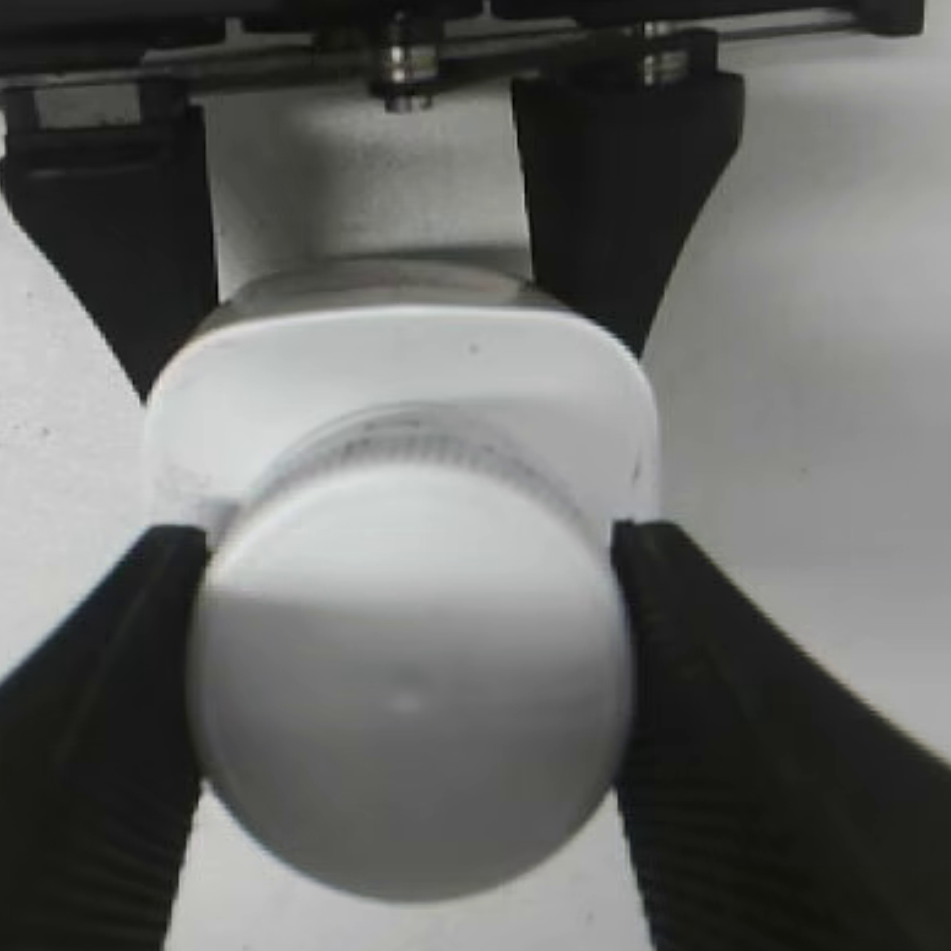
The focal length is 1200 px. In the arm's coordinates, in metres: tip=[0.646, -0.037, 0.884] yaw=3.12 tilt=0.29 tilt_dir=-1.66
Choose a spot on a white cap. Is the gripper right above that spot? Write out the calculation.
White cap: pixel (408, 702)
Spot straight below the gripper: (413, 615)
Gap right in the picture: about -0.001 m
Gap up in the picture: about 0.001 m
Picture right, in the arm's axes = (cos(yaw), sin(yaw)) = (cos(3.12), sin(3.12)) = (-1.000, 0.022)
Picture up, in the arm's axes = (-sin(yaw), cos(yaw)) = (-0.022, -1.000)
Move = gap right * picture right + gap up * picture up = -0.001 * (-1.000, 0.022) + 0.001 * (-0.022, -1.000) = (0.001, -0.001) m
Target = tip + move = (0.646, -0.037) + (0.001, -0.001) = (0.647, -0.038) m
Distance to move = sqrt(0.001^2 + (-0.001)^2) = 0.001 m
Lined up (within 0.02 m)? 0.001 < 0.02, so yes
